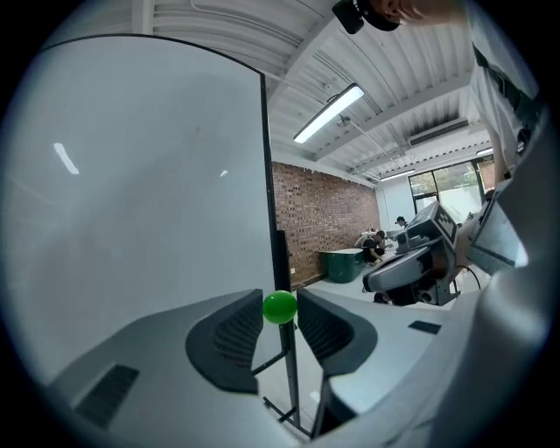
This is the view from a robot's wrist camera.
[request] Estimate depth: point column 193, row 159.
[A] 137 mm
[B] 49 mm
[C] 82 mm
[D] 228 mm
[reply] D
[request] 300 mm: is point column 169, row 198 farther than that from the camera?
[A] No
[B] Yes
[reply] A
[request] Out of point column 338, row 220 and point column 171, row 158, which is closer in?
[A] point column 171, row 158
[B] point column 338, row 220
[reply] A
